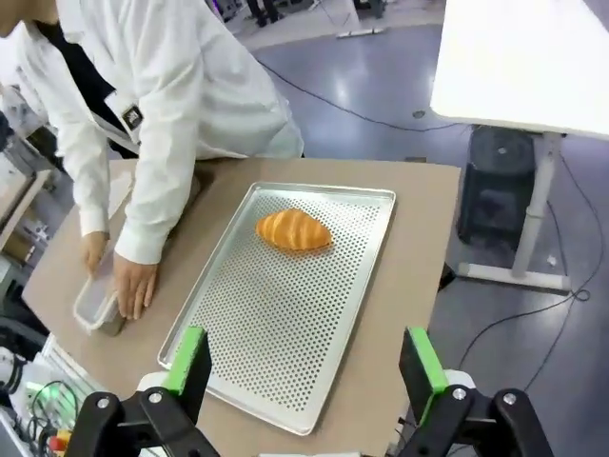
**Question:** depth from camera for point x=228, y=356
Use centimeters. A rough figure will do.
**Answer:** 51 centimeters

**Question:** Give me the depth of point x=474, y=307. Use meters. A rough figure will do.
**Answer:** 1.25 meters

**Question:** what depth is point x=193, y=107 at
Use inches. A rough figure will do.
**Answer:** 22 inches

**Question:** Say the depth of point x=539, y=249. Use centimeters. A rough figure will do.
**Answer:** 125 centimeters

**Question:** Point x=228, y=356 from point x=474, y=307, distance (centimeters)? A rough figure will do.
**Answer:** 109 centimeters

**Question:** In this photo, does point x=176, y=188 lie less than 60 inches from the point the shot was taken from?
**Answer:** yes

